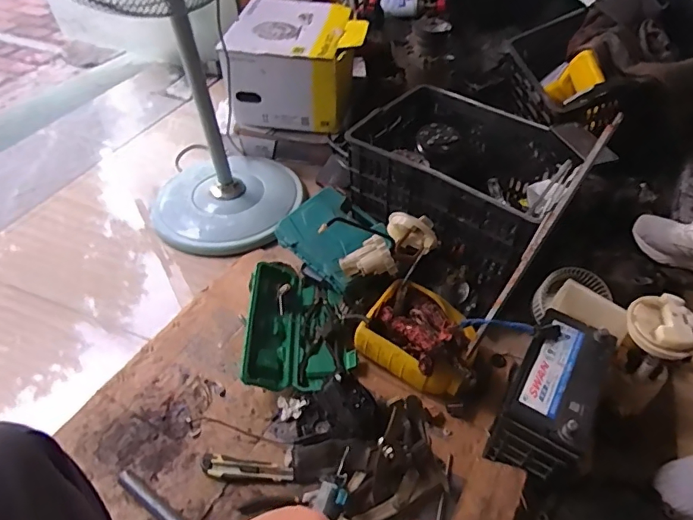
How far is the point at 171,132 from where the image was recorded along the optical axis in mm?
1585

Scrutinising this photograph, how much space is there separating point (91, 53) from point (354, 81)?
1.367m

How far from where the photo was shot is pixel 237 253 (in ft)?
3.971

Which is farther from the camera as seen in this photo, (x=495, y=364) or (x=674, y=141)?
(x=674, y=141)

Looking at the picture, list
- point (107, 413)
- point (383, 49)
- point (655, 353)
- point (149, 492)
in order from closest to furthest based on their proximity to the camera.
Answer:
point (655, 353), point (149, 492), point (107, 413), point (383, 49)

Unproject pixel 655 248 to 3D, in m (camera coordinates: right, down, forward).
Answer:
(0.664, -0.023, 0.954)

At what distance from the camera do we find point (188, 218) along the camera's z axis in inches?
49.81

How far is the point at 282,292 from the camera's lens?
1.026 metres

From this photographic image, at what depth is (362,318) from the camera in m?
0.941

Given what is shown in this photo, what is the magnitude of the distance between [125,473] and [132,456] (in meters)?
0.035

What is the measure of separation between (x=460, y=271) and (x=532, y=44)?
2.793 feet

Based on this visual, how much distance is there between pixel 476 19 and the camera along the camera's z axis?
1.564m

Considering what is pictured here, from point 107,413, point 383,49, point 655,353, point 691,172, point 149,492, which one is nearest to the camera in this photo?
point 655,353

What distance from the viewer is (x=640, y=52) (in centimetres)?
123.1

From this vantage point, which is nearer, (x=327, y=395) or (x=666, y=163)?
(x=327, y=395)

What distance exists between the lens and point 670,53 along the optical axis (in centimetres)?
121.7

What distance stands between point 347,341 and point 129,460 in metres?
0.433

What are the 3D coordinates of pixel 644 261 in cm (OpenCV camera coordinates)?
(66.1, 0.4, 98.6)

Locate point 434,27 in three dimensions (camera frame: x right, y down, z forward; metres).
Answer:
(0.237, -0.618, 1.222)

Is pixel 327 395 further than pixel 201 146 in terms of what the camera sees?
No

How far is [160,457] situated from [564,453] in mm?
676

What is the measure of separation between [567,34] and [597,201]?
1.884ft

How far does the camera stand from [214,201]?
1.302 m
